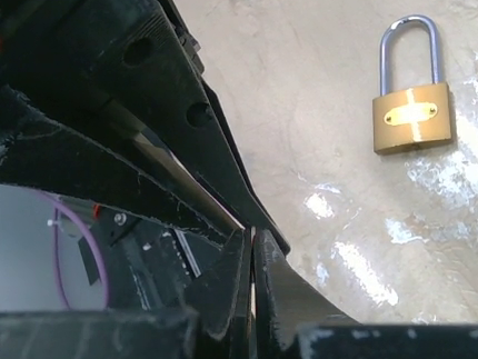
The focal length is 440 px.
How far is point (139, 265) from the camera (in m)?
0.464
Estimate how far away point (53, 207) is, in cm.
58.6
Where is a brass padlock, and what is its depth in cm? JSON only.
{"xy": [412, 117], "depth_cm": 32.1}
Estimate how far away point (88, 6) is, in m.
0.092
